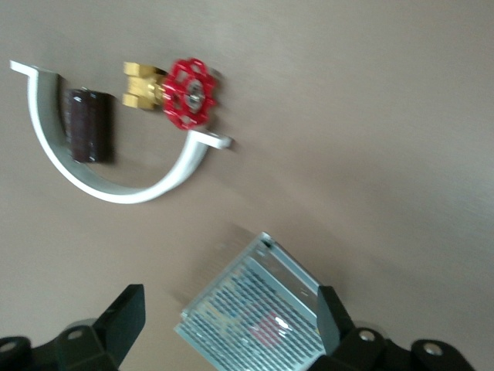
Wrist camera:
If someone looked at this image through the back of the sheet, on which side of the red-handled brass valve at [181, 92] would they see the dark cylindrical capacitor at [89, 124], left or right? Right.
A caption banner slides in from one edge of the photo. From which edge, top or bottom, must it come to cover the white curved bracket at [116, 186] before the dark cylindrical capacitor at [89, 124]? Bottom.
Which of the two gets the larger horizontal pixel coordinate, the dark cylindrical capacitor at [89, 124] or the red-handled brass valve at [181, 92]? The red-handled brass valve.
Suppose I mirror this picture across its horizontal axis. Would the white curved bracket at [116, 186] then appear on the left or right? Left.
